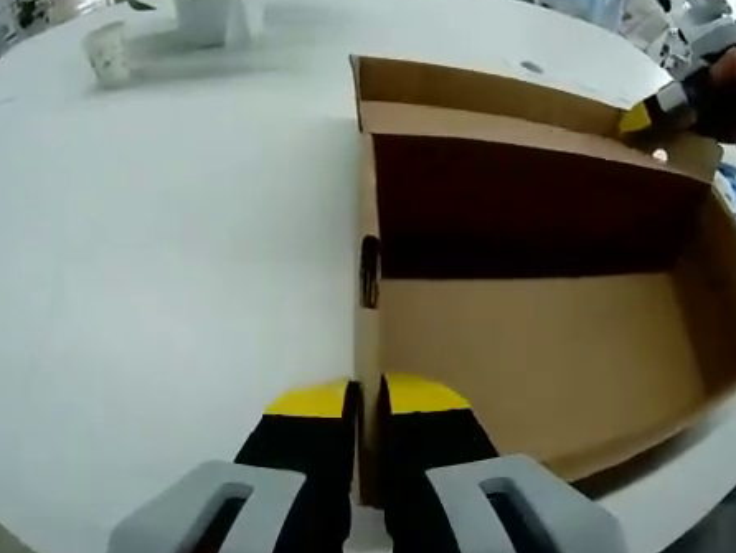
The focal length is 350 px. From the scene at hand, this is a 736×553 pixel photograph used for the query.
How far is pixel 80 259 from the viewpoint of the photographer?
20.3cm

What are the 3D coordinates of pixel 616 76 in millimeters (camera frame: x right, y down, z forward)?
(509, -374, 485)

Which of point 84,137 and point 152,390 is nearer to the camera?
point 152,390

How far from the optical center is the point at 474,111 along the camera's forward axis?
0.284m

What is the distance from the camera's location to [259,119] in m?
0.299

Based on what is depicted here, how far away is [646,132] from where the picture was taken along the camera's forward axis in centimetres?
25.2

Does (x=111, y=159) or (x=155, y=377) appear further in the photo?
(x=111, y=159)

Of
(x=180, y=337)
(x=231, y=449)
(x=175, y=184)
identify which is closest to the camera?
(x=231, y=449)

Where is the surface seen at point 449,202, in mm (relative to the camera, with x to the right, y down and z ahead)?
(46, -41, 190)

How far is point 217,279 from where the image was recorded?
209mm

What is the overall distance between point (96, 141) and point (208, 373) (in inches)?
11.76

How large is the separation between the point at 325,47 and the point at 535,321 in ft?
1.377

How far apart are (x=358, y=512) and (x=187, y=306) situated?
155 mm

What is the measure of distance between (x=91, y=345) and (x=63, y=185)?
190 mm

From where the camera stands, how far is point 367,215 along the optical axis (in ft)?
0.425

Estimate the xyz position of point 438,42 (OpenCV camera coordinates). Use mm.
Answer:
(111, -350, 438)

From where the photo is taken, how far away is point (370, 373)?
0.104 meters

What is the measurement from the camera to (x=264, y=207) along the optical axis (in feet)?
0.795

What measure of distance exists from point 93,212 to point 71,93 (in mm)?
328

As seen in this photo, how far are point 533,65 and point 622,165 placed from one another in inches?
15.19

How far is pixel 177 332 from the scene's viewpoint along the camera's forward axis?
0.616ft

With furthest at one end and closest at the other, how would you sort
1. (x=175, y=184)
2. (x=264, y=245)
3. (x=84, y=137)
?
(x=84, y=137)
(x=175, y=184)
(x=264, y=245)
